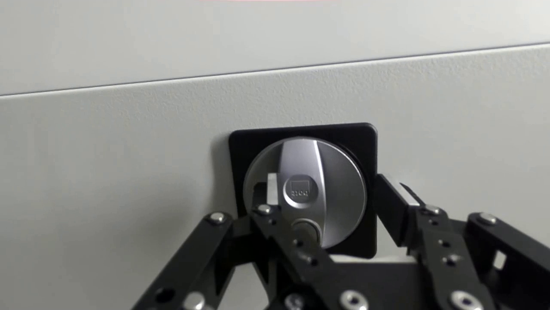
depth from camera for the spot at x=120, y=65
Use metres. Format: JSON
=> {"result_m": 0.237}
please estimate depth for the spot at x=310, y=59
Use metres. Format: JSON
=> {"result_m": 0.220}
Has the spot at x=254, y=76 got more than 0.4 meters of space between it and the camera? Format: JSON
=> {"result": false}
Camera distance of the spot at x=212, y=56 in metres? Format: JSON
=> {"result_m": 0.228}
